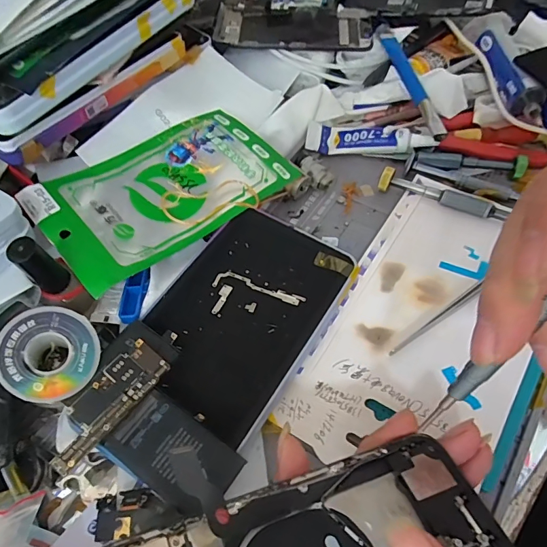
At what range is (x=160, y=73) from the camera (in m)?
0.34

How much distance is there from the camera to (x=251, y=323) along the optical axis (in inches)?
10.23

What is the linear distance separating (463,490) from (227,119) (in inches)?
11.97

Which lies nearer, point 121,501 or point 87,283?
point 121,501

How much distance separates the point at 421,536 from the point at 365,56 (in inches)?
15.36

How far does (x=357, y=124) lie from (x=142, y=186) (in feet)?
0.66

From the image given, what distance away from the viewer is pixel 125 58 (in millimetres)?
309

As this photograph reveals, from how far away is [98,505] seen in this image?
197 millimetres

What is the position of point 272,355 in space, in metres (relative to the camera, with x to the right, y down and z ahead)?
(-0.002, 0.052, 0.247)

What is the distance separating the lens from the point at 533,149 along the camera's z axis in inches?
14.62

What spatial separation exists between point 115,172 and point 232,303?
0.443 feet

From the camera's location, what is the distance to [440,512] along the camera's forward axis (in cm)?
16.0

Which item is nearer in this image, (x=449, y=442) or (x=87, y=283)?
(x=449, y=442)

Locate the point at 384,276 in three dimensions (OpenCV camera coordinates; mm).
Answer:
(76, 4, 288)

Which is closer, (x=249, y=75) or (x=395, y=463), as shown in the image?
(x=395, y=463)

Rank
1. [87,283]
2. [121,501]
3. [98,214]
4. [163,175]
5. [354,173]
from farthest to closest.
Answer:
[354,173]
[163,175]
[98,214]
[87,283]
[121,501]

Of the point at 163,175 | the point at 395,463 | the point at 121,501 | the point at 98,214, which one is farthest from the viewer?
the point at 163,175

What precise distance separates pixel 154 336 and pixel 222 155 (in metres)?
0.15

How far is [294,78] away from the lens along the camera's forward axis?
0.38 m

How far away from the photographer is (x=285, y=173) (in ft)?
1.04

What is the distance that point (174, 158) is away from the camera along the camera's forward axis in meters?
0.32

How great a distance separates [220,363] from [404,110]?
28.3 cm

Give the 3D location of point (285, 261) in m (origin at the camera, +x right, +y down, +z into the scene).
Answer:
(0.007, -0.007, 0.284)
